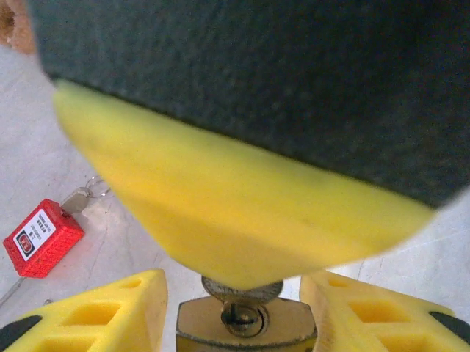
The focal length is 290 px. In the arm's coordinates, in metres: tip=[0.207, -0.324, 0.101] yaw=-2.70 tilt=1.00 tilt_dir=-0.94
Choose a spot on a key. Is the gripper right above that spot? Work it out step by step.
Key: at (242, 290)
Spot straight below the gripper: (273, 308)
Gap right in the picture ≈ 0.014 m (as if seen from straight overhead; perspective puts the point's pixel left of the landing spot)
Gap up in the picture ≈ -0.008 m (as if seen from straight overhead; perspective puts the point's pixel above the landing spot)
Picture right, in the arm's axes = (cos(yaw), sin(yaw)) = (cos(-2.70), sin(-2.70)) = (-0.904, -0.427)
Picture up, in the arm's axes = (-sin(yaw), cos(yaw)) = (0.427, -0.904)
Move = gap right × picture right + gap up × picture up = 0.014 × (-0.904, -0.427) + (-0.008) × (0.427, -0.904) = (-0.016, 0.001) m
Target = tip + move = (0.207, -0.324) + (-0.016, 0.001) = (0.191, -0.323) m
Distance to move = √((-0.016)² + 0.001²) = 0.016 m
Lined up (within 0.02 m)? 0.016 < 0.02, so yes
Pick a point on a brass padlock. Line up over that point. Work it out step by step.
Brass padlock: at (246, 332)
Spot straight below the gripper: (273, 308)
Gap right in the picture ≈ 0.012 m (as if seen from straight overhead; perspective puts the point's pixel left of the landing spot)
Gap up in the picture ≈ -0.014 m
Picture right, in the arm's axes = (cos(yaw), sin(yaw)) = (cos(-2.70), sin(-2.70)) = (-0.904, -0.427)
Picture up, in the arm's axes = (-sin(yaw), cos(yaw)) = (0.427, -0.904)
Move = gap right × picture right + gap up × picture up = 0.012 × (-0.904, -0.427) + (-0.014) × (0.427, -0.904) = (-0.017, 0.008) m
Target = tip + move = (0.207, -0.324) + (-0.017, 0.008) = (0.190, -0.316) m
Distance to move = √((-0.017)² + 0.008²) = 0.019 m
Lined up before the move (within 0.02 m)? 0.019 < 0.02, so yes
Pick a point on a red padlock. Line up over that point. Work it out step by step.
Red padlock: at (43, 237)
Spot straight below the gripper: (273, 308)
Gap right in the picture ≈ -0.158 m
Gap up in the picture ≈ 0.049 m
Picture right, in the arm's axes = (cos(yaw), sin(yaw)) = (cos(-2.70), sin(-2.70)) = (-0.904, -0.427)
Picture up, in the arm's axes = (-sin(yaw), cos(yaw)) = (0.427, -0.904)
Move = gap right × picture right + gap up × picture up = -0.158 × (-0.904, -0.427) + 0.049 × (0.427, -0.904) = (0.164, 0.023) m
Target = tip + move = (0.207, -0.324) + (0.164, 0.023) = (0.371, -0.301) m
Distance to move = √(0.164² + 0.023²) = 0.166 m
Lined up before the move (within 0.02 m)? 0.166 ≥ 0.02, so no
